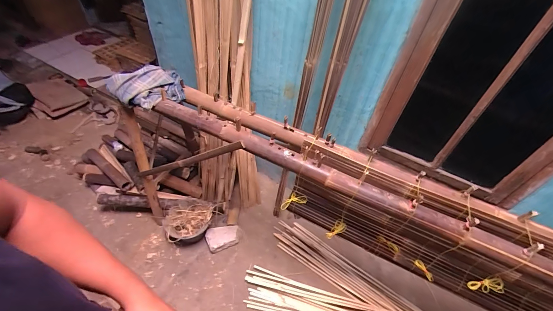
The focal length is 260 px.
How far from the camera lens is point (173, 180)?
1.666 meters

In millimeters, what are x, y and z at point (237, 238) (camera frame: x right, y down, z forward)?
(-234, 496, 1559)

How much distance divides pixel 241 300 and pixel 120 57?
6.915 ft

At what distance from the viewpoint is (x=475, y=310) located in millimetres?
1402

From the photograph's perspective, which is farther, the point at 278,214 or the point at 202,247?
the point at 278,214

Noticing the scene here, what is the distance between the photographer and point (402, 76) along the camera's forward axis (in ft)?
3.413

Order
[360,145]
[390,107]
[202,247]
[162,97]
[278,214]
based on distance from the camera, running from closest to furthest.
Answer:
[162,97] < [390,107] < [360,145] < [202,247] < [278,214]

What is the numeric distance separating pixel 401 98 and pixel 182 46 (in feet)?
3.849

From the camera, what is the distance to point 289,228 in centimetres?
165.2

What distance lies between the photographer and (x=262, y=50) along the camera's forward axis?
130.5 cm

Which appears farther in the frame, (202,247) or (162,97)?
(202,247)

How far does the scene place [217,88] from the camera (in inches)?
51.72

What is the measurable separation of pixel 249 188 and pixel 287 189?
255 mm

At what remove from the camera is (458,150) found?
5.223 ft

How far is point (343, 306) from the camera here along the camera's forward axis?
4.480 feet

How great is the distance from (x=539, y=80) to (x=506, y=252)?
3.220 feet

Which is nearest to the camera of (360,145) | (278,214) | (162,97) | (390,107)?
(162,97)

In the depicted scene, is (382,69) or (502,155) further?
(502,155)

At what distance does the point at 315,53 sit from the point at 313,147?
0.414 metres

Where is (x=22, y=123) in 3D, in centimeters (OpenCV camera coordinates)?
(-185.9, -23.3, 191.3)

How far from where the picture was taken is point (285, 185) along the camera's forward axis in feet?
5.708

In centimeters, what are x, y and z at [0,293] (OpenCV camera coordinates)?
(-21.8, 10.9, 20.6)

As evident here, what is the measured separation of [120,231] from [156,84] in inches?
40.67
